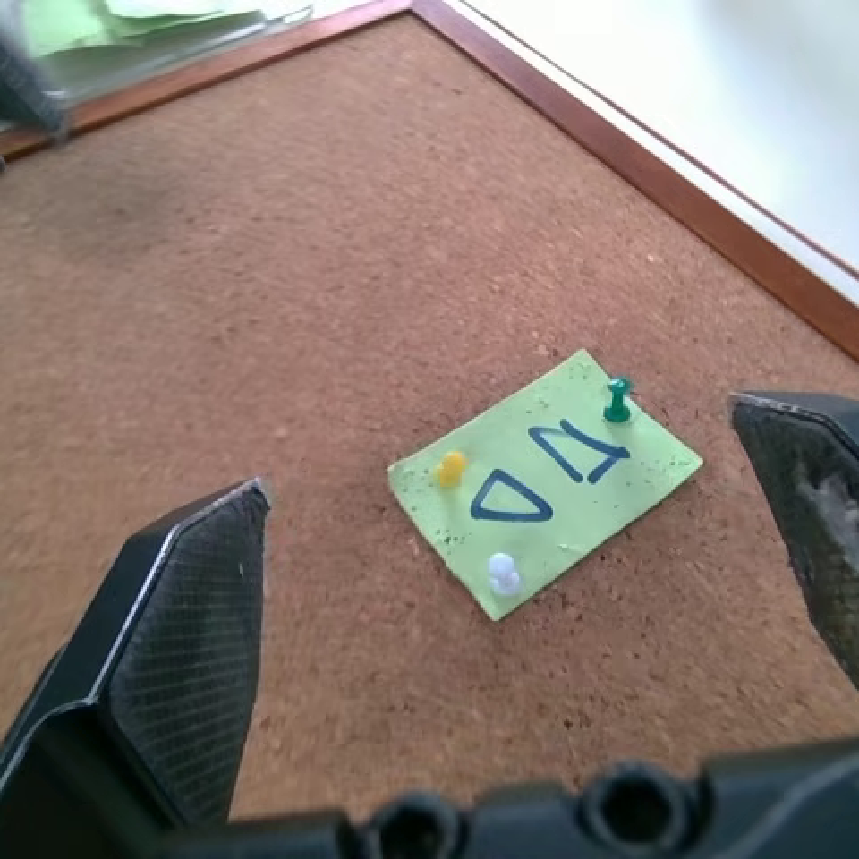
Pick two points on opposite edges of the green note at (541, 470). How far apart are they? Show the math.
Real size ≈ 5.2 cm
Edges: (495, 406), (596, 544)
Apparent size = √((596 − 495)² + (544 − 406)²) = 171 px
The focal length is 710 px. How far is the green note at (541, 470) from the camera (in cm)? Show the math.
Depth = focal length × real size / apparent size = 710 × 5.2 / 171 = 21.6 cm
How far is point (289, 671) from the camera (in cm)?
17.6
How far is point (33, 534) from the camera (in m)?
0.19
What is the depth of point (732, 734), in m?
0.17
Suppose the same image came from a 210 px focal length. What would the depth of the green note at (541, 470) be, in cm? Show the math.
Depth = focal length × real size / apparent size = 210 × 5.2 / 171 = 6.4 cm
